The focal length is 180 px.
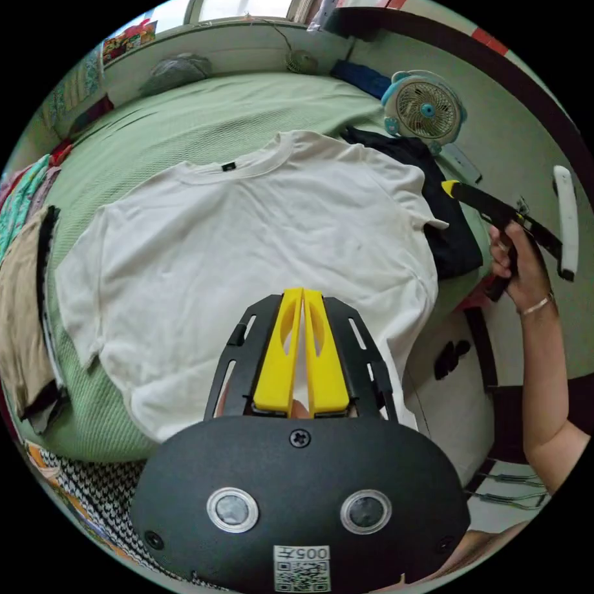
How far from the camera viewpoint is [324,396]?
0.209ft

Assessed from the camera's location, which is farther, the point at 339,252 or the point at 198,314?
the point at 339,252

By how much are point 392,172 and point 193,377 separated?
46.4cm

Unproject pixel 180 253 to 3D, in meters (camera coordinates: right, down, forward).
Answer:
(-0.147, -0.056, 0.198)

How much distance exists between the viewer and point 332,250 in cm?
23.0

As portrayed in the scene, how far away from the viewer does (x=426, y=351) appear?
0.79m

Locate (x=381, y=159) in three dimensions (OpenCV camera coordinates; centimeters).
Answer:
(16.7, -27.8, 27.9)

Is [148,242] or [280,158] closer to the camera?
[148,242]

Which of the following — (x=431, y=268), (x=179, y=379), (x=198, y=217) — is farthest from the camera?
(x=431, y=268)

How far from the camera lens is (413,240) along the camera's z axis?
0.25 meters

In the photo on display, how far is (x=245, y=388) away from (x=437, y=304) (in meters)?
0.34

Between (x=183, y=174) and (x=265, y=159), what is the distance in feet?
0.45

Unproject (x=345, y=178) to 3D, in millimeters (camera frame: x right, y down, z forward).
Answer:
(82, -205, 268)

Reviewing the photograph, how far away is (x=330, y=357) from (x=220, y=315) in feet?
0.49

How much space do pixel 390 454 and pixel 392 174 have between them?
40.9 cm

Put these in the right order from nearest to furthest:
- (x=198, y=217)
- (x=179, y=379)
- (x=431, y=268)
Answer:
(x=179, y=379) → (x=198, y=217) → (x=431, y=268)

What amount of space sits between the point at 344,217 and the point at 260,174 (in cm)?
14.1

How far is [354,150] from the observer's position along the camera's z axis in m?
0.28

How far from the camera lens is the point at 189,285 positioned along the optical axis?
192 millimetres

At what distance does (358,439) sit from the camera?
44 millimetres

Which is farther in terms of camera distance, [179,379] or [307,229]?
[307,229]

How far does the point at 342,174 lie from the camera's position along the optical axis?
26.9cm

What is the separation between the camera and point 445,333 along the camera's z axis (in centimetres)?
83.1
